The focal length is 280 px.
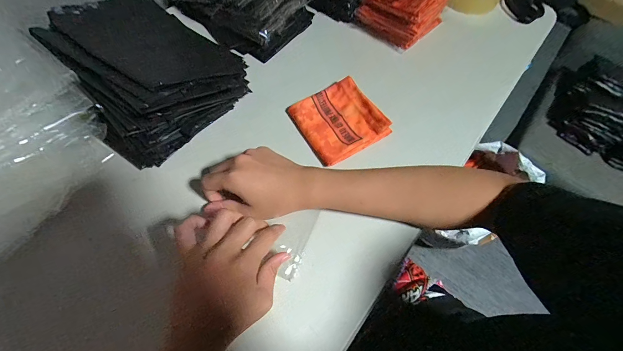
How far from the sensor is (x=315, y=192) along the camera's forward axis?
0.343 metres

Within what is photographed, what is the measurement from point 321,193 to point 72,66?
342mm

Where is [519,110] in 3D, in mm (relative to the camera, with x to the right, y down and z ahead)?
(682, -212, 927)

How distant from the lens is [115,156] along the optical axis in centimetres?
39.4

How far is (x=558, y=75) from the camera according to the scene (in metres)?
1.135

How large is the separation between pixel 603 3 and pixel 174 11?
1705mm

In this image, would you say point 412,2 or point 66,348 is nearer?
point 66,348

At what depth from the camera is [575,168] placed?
3.683ft

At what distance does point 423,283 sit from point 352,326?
0.791 ft

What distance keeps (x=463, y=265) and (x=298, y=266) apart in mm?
992

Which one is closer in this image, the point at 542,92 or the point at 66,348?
the point at 66,348

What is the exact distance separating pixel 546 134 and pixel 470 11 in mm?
767

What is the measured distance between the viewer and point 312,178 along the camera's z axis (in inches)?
13.62

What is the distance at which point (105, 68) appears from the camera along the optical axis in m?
0.350

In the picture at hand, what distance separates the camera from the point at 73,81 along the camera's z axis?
1.139 ft

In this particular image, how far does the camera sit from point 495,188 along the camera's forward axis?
34.7 cm

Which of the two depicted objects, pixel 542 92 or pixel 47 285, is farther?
pixel 542 92

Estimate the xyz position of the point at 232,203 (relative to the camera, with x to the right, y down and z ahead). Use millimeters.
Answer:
(-102, 37, 366)

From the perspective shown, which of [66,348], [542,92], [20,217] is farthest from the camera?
[542,92]

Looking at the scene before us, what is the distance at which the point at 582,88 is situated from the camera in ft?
3.816

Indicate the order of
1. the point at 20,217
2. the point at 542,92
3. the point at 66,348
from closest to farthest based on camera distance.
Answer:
the point at 66,348 < the point at 20,217 < the point at 542,92

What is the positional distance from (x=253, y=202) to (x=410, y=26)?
0.400m

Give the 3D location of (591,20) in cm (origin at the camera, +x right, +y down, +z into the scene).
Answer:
(114.1, -63.3, 115.5)
